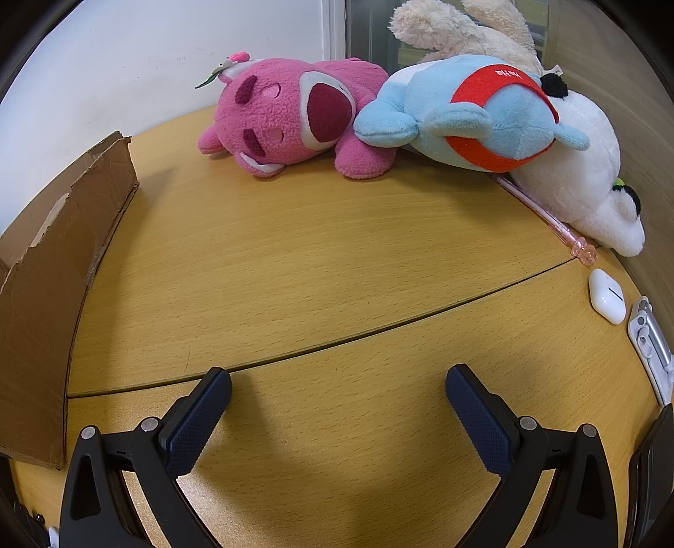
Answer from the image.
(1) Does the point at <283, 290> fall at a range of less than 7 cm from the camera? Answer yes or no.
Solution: no
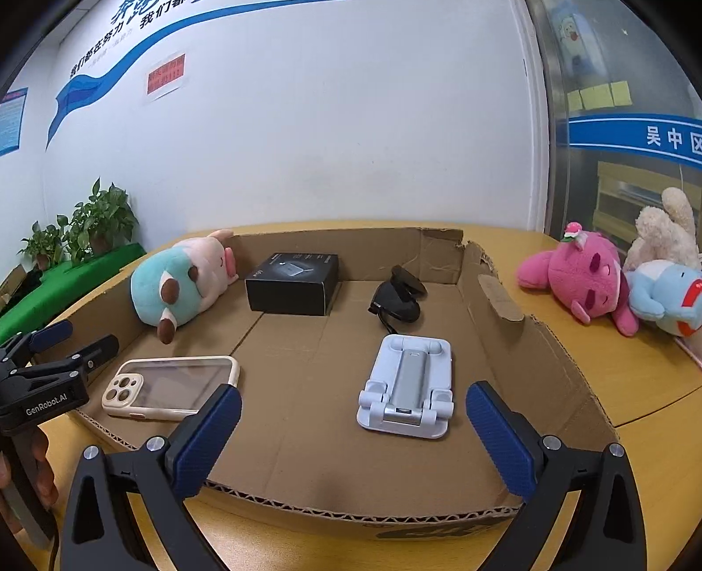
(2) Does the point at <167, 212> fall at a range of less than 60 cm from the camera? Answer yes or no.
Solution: no
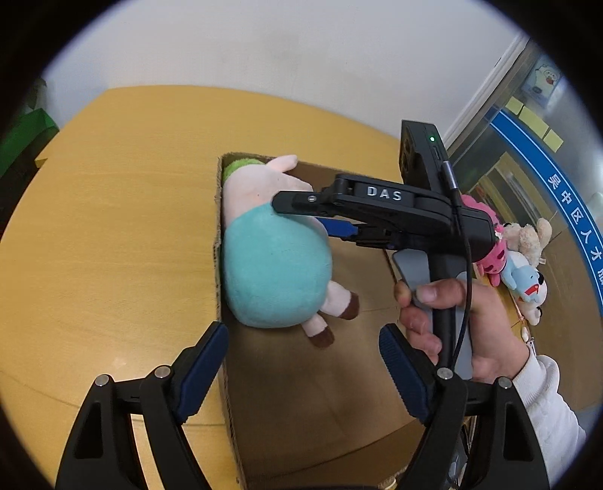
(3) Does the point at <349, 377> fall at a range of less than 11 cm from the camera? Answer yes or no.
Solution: no
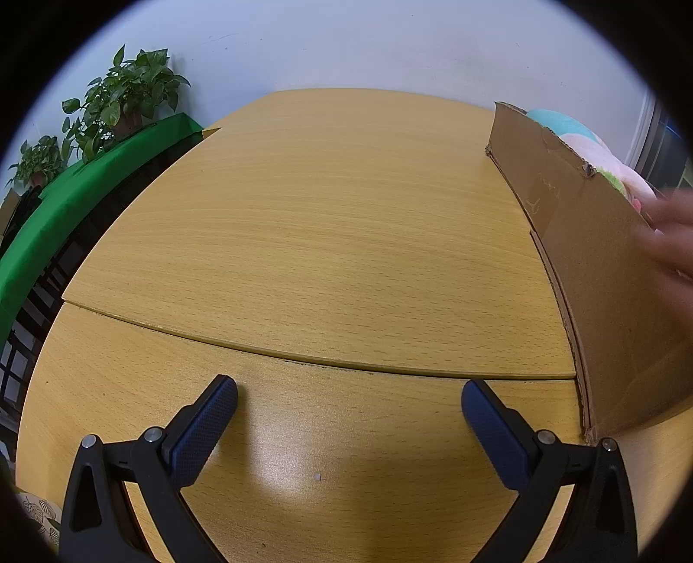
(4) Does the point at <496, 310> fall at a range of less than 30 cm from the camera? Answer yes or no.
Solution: yes
